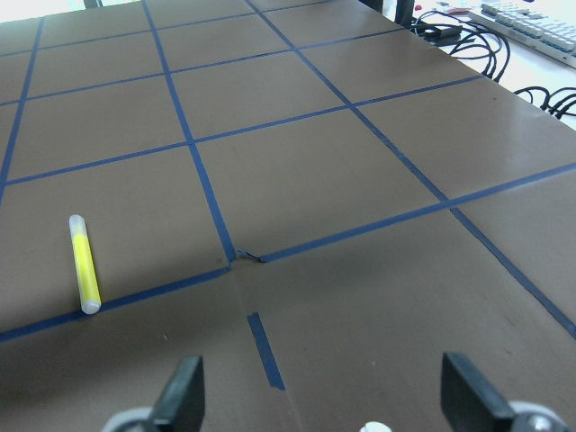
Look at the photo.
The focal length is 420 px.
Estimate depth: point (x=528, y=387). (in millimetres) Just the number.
305

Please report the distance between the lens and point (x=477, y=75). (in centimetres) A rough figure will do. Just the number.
68

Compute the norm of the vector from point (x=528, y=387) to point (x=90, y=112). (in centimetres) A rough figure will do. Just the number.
66

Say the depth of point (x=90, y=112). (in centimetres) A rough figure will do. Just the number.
64

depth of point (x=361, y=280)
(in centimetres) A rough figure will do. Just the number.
38

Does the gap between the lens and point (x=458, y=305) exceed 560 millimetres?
no

